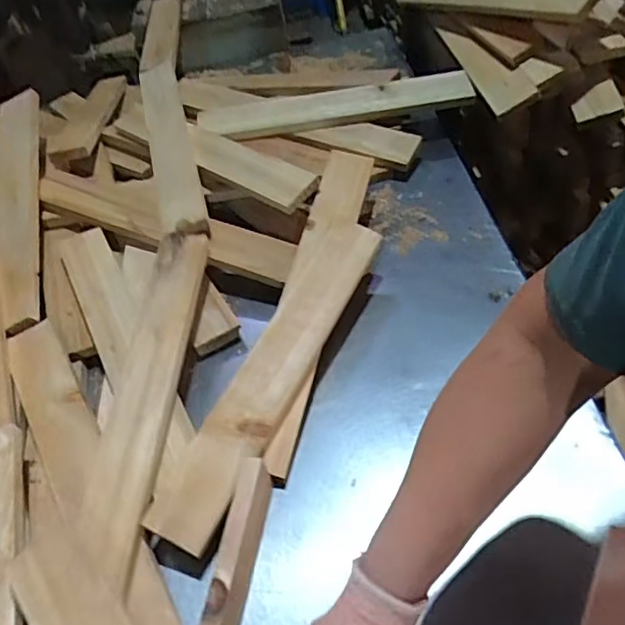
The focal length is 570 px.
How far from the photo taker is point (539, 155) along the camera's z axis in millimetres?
993

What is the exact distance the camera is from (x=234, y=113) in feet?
3.57

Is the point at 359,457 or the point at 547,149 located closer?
the point at 359,457

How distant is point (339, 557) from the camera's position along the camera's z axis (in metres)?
0.61

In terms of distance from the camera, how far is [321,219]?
83.0 cm

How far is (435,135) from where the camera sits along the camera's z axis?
1.06m

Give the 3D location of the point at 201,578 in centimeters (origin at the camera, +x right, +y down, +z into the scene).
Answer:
(-11.6, 27.8, 60.9)

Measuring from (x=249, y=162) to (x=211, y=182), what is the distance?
10.8 cm

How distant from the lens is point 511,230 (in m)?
1.34

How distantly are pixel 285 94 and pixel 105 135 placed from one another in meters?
0.38

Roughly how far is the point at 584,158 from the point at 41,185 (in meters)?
0.94

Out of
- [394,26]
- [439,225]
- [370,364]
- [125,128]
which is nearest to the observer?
[370,364]

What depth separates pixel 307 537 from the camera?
0.62 m

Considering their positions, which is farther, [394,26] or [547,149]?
[394,26]

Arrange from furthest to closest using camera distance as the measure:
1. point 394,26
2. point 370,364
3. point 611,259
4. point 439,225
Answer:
point 394,26
point 439,225
point 370,364
point 611,259

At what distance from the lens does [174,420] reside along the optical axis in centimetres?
69.2

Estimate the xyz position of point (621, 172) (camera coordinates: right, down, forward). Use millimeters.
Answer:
(562, -254, 1041)

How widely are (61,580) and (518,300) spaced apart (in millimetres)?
459

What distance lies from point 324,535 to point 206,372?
276mm

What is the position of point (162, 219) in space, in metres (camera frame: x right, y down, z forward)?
(-0.238, -0.148, 0.906)

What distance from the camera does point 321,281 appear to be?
760 mm

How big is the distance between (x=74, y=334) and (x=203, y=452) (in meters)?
0.32

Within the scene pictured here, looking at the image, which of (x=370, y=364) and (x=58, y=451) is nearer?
(x=58, y=451)
